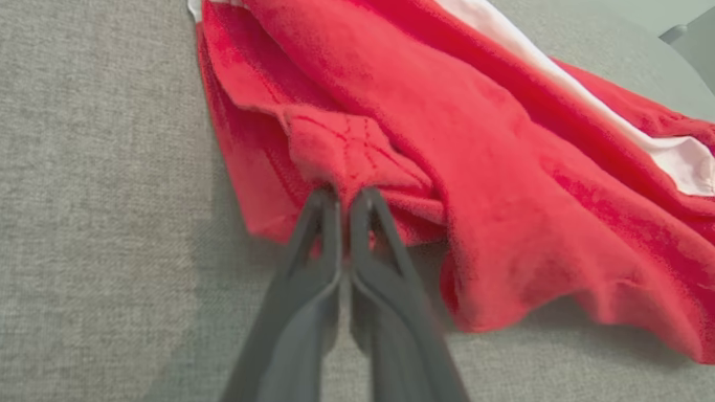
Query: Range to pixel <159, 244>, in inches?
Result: Maybe 4.9 in.
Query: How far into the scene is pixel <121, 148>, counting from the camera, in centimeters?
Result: Close to 12.8 cm.
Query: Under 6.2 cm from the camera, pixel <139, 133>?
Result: no
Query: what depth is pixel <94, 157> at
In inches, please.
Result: Approximately 4.8 in.
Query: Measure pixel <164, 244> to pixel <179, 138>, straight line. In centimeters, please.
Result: About 3.1 cm.
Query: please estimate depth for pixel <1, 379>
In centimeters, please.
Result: Roughly 9.7 cm.
